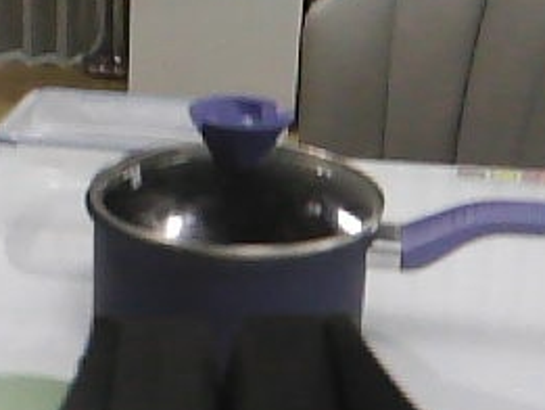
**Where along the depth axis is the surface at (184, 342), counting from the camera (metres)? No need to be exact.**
About 0.11 m.

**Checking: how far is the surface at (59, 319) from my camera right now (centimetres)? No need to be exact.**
About 64 cm.

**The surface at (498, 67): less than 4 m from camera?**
Yes.

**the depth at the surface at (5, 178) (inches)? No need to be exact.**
About 33 in.

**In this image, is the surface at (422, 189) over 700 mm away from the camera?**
Yes.

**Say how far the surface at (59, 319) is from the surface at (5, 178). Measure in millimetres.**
About 240 mm.

